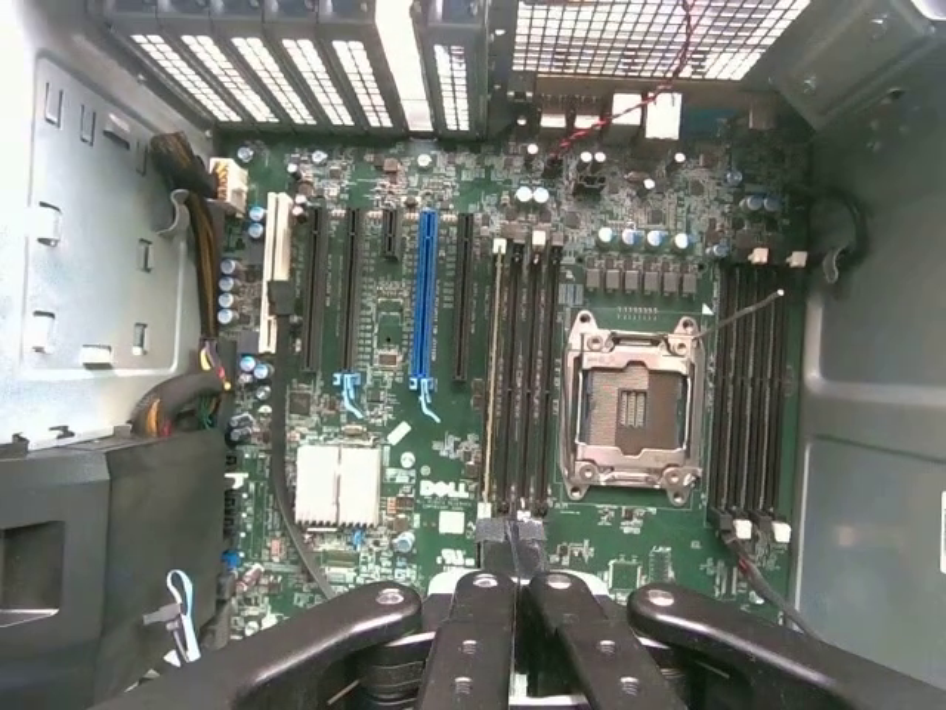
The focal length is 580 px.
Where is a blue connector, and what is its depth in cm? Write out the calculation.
Location: (424, 289)
Edges: (422, 210), (424, 413)
Span in the image = √((424 − 422)² + (413 − 210)²) = 203 px
Real span ≈ 10.9 cm
Distance from the camera = focal length × real span ÷ span in the image = 580 × 10.9 ÷ 203 = 31.1 cm
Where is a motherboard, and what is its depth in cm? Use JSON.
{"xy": [521, 346], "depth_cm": 31.9}
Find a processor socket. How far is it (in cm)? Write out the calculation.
Location: (631, 385)
Edges: (628, 487), (636, 334)
Span in the image = √((636 − 628)² + (487 − 334)²) = 153 px
Real span ≈ 8.3 cm
Distance from the camera = focal length × real span ÷ span in the image = 580 × 8.3 ÷ 153 = 31.5 cm
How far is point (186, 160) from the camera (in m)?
0.259
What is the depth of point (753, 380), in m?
0.315
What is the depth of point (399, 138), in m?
0.323
